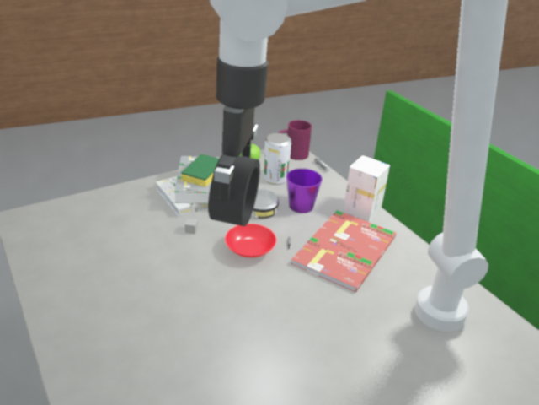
From this vantage point, how far off is the can @ 265,204? Round it.
Answer: around 1.3 m
How long would the cup @ 302,195 be if I held it up to a ruler? Round it.
Answer: around 0.1 m
Check whether the width of the cup @ 302,195 is under 0.03 m. True or false?
Answer: false
Depth reading at the cup @ 302,195? Round it.
Answer: around 1.3 m
